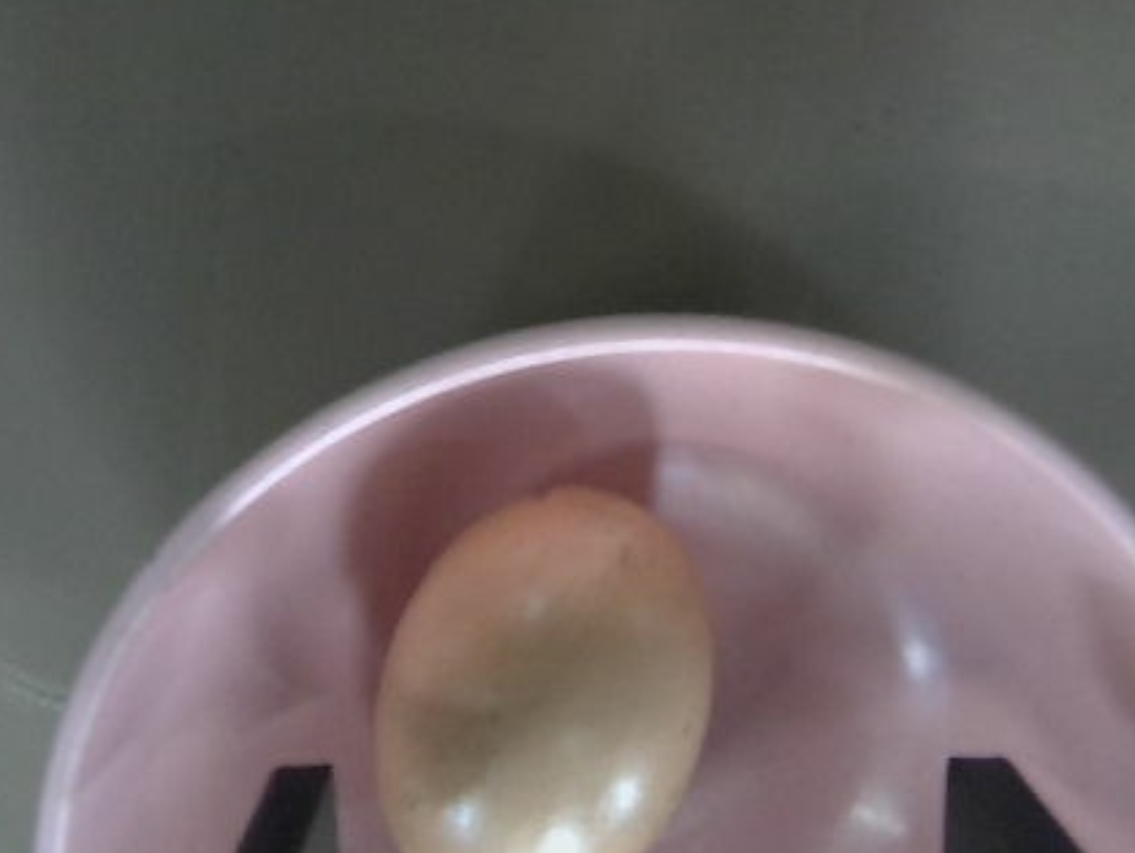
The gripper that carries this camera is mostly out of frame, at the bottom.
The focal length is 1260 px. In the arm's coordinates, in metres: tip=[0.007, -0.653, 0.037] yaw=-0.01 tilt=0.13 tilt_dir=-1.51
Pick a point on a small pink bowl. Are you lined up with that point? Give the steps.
Small pink bowl: at (968, 579)
Where the gripper would land: (634, 814)
Offset right in the picture ≈ 0.043 m
Offset up in the picture ≈ 0.029 m
Picture right, in the arm's axes = (cos(yaw), sin(yaw)) = (cos(-0.01), sin(-0.01)) = (1.000, -0.010)
Picture up, in the arm's axes = (-sin(yaw), cos(yaw)) = (0.010, 1.000)
Move = offset right × picture right + offset up × picture up = 0.043 × (1.000, -0.010) + 0.029 × (0.010, 1.000) = (0.043, 0.029) m
Target = tip + move = (0.007, -0.653) + (0.043, 0.029) = (0.050, -0.624) m
Distance to move = √(0.043² + 0.029²) = 0.052 m
Lined up (within 0.02 m)? 0.052 ≥ 0.02, so no
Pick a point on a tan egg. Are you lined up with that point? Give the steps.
Tan egg: at (544, 696)
Where the gripper would land: (634, 814)
Offset right in the picture ≈ -0.011 m
Offset up in the picture ≈ 0.018 m
Picture right, in the arm's axes = (cos(yaw), sin(yaw)) = (cos(-0.01), sin(-0.01)) = (1.000, -0.010)
Picture up, in the arm's axes = (-sin(yaw), cos(yaw)) = (0.010, 1.000)
Move = offset right × picture right + offset up × picture up = -0.011 × (1.000, -0.010) + 0.018 × (0.010, 1.000) = (-0.011, 0.018) m
Target = tip + move = (0.007, -0.653) + (-0.011, 0.018) = (-0.004, -0.635) m
Distance to move = √((-0.011)² + 0.018²) = 0.021 m
Lined up (within 0.02 m)? 0.021 ≥ 0.02, so no
